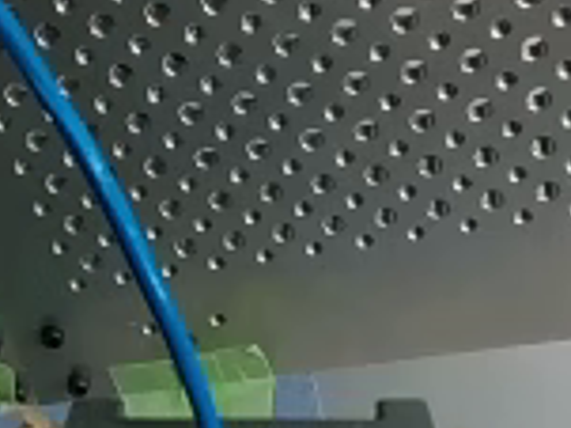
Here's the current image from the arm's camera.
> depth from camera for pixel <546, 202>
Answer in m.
0.43
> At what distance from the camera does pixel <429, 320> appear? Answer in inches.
19
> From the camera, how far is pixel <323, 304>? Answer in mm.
468
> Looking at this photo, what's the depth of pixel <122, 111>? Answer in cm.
41
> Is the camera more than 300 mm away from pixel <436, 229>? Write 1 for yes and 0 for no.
1
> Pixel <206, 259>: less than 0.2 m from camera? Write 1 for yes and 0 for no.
0
